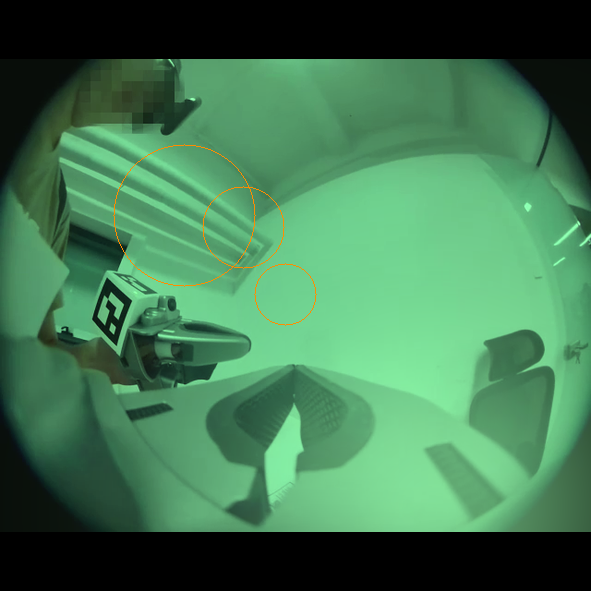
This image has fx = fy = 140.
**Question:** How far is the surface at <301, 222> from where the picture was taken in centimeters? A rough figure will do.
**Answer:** 107 cm

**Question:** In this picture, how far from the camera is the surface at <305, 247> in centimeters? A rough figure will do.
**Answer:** 97 cm

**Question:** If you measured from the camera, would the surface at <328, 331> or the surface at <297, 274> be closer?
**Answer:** the surface at <328, 331>

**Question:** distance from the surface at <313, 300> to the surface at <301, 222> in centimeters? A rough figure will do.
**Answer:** 69 cm

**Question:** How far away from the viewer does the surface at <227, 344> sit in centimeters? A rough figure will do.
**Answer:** 15 cm

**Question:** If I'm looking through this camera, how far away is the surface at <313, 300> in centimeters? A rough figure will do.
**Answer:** 83 cm

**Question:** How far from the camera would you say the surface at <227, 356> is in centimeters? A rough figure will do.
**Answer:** 15 cm

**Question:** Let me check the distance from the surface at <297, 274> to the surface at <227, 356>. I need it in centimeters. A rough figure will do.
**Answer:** 83 cm

